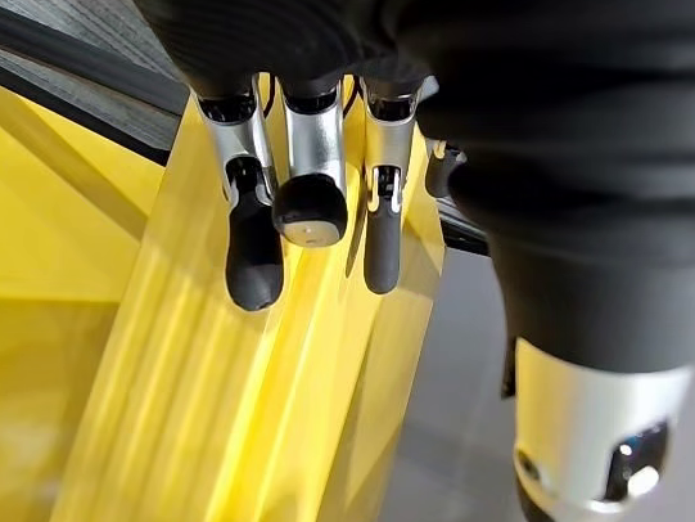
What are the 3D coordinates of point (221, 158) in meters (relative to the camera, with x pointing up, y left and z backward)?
(0.032, 0.039, -0.126)

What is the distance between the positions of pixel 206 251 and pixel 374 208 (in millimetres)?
71

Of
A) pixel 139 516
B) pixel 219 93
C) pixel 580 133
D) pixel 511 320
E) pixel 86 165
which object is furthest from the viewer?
pixel 86 165

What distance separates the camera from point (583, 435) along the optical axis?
0.219ft

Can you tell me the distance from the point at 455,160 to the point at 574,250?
0.113 m

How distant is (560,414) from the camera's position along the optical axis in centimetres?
6.7

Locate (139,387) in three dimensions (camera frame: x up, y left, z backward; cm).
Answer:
(-4.8, 7.9, -15.2)

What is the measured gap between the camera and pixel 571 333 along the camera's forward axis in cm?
6.1

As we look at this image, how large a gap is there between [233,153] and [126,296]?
3.09 inches

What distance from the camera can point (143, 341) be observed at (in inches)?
6.09

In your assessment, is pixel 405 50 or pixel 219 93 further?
pixel 219 93

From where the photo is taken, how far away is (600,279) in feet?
0.177

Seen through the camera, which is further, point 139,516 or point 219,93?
point 139,516

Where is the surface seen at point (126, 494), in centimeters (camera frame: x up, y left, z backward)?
(-8.6, 8.2, -14.7)

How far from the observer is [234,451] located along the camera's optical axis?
0.148 m

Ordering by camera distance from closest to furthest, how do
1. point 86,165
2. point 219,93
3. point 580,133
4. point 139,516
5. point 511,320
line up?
point 580,133
point 511,320
point 219,93
point 139,516
point 86,165

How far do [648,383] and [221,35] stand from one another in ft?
0.317

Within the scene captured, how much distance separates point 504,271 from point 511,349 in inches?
0.65

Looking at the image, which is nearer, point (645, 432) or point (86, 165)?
point (645, 432)

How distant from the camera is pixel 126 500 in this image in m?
0.146

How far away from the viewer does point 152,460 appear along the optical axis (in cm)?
14.7

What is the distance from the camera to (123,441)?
0.491 feet

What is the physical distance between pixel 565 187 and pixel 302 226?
8.0 cm
